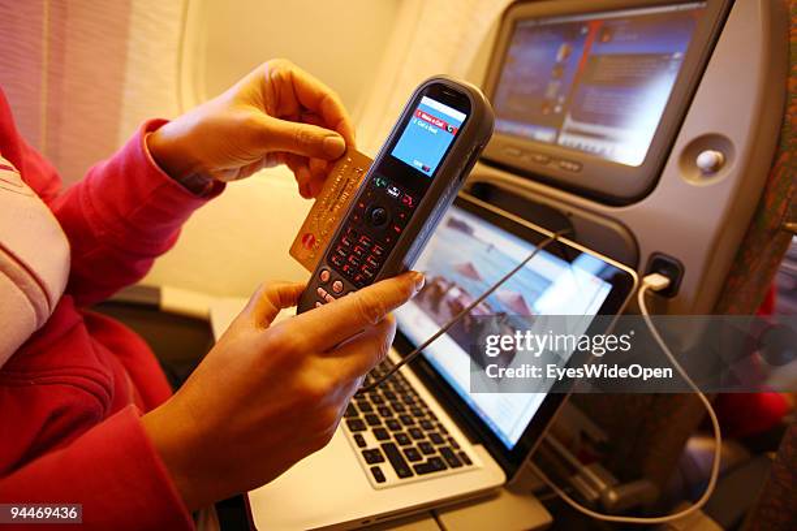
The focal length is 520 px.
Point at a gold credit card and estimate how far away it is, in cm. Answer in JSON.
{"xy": [330, 208], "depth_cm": 33.9}
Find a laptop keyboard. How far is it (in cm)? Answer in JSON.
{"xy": [400, 434], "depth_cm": 39.1}
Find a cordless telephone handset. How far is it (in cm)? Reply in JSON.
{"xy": [404, 190], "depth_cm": 30.3}
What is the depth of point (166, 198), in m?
0.390
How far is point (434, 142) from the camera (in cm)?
30.1
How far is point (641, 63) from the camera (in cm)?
41.4
